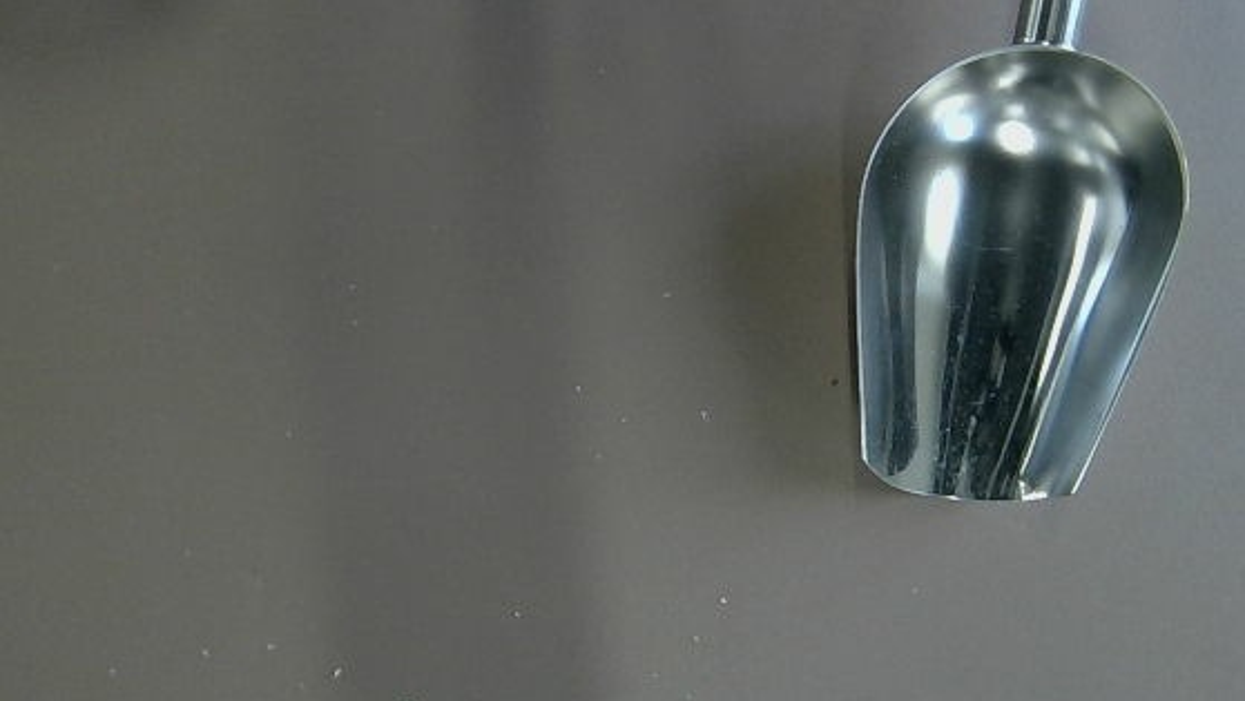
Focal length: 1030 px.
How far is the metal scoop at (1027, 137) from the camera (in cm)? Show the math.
True size ≈ 8.5 cm
Endpoints: (907, 102), (1183, 184)
Size in the image = √((1183 − 907)² + (184 − 102)²) = 288 px
Distance from the camera = focal length × true size ÷ size in the image = 1030 × 8.5 ÷ 288 = 30.4 cm
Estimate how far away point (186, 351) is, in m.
0.347
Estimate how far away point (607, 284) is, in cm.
34.7
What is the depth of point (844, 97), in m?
0.345
